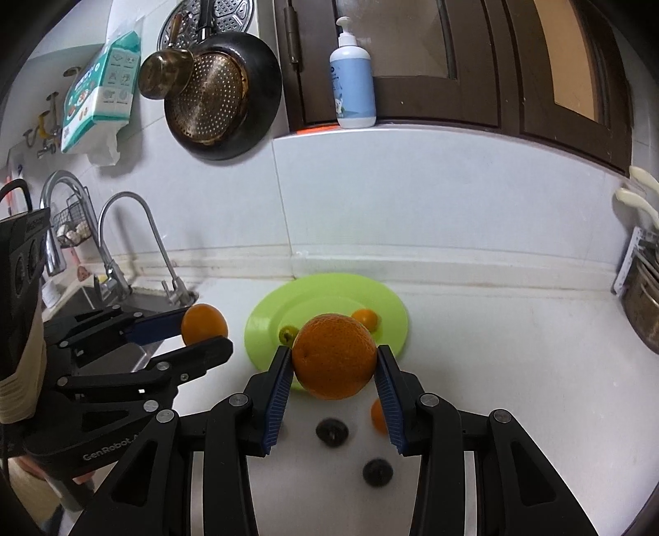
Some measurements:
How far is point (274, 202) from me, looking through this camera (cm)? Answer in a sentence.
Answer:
The depth of point (274, 202) is 39.6 cm.
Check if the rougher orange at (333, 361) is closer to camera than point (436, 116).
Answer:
Yes.
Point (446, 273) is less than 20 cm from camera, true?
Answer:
No.
